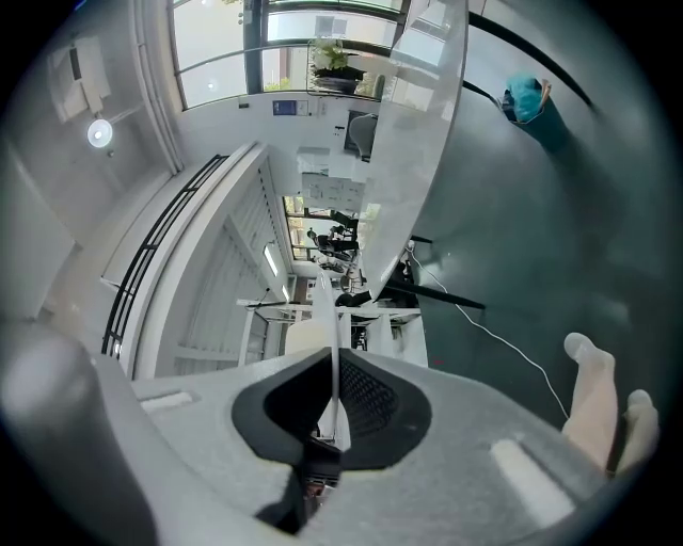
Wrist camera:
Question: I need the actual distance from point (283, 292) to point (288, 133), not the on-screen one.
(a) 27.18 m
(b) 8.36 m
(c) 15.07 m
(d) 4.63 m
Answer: (d) 4.63 m

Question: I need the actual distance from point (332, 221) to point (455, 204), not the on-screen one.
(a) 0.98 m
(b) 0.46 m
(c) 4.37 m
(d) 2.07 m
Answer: (c) 4.37 m

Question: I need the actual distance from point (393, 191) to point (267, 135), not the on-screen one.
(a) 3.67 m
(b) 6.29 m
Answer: (a) 3.67 m

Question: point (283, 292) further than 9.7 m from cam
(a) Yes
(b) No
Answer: (b) No

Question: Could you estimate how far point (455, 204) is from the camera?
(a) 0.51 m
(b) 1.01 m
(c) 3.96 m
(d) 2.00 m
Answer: (b) 1.01 m

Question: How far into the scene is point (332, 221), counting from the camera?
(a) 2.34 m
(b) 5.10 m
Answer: (b) 5.10 m

